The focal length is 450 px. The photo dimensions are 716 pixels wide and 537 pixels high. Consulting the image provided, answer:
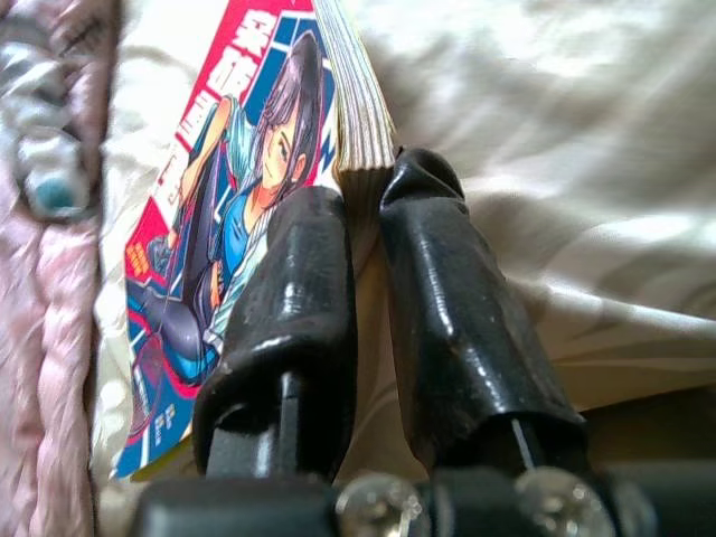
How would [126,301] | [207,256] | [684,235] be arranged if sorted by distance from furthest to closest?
[126,301], [207,256], [684,235]

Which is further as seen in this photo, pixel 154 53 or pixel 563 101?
pixel 154 53

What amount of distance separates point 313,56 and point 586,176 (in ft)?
0.276

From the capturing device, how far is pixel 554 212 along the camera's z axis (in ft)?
0.370

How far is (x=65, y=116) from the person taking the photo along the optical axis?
0.387 m

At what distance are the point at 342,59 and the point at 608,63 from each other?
2.66 inches

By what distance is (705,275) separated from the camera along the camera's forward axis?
10.5 centimetres

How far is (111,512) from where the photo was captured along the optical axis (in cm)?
23.5

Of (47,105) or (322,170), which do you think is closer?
(322,170)

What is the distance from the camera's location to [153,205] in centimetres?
24.6

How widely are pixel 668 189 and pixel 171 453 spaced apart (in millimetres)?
179

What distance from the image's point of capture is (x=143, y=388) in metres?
0.208

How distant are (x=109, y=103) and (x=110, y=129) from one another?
0.038m

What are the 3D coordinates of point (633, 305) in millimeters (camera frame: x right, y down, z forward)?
(69, 11, 110)

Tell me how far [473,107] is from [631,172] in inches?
1.72

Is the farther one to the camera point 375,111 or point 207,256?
point 207,256

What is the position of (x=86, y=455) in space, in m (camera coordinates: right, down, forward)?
(-0.160, 0.115, 0.265)

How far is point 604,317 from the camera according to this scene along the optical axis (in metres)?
0.113

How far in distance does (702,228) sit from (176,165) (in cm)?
21.5

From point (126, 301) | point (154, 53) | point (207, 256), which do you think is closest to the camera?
point (207, 256)

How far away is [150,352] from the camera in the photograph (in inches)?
8.30

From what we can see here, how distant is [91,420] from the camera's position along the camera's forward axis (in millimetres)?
276

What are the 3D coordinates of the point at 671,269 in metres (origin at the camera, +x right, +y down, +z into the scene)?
(0.075, 0.002, 0.106)
